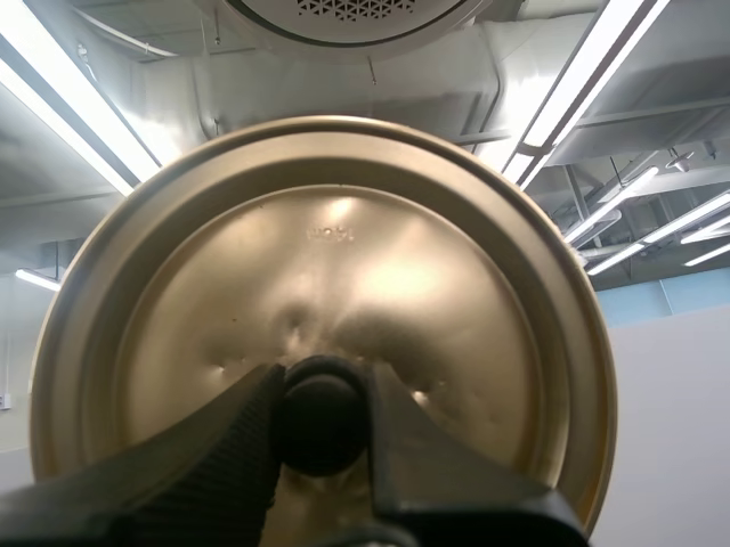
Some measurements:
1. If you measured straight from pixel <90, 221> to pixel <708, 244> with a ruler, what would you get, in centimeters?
574.5 centimeters
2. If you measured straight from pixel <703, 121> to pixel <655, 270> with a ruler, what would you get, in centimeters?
268.3 centimeters
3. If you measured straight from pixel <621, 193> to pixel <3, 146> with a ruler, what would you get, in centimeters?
372.2 centimeters
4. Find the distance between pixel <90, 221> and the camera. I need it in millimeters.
2494 millimeters
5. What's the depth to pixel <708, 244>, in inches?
188.6 inches
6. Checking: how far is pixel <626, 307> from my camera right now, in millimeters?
4735 millimeters
